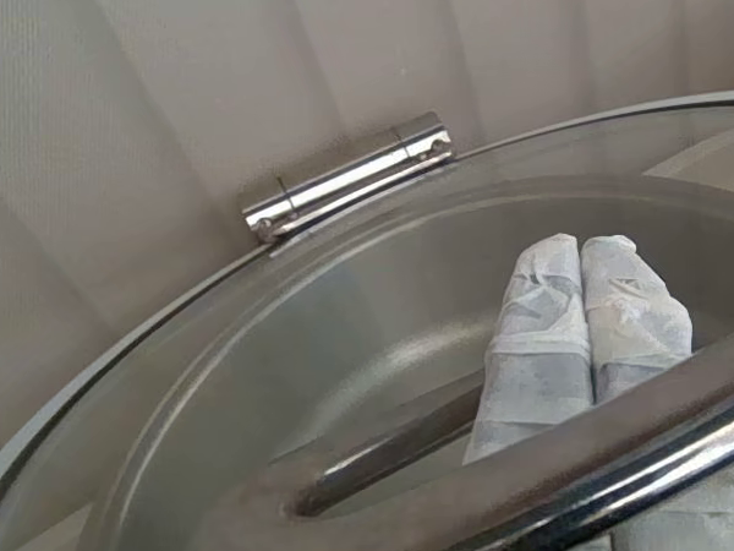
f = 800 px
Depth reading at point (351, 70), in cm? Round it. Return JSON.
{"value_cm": 43}
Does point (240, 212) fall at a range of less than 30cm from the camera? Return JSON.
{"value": false}
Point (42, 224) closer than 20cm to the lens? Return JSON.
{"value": false}
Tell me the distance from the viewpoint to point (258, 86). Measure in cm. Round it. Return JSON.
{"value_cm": 41}
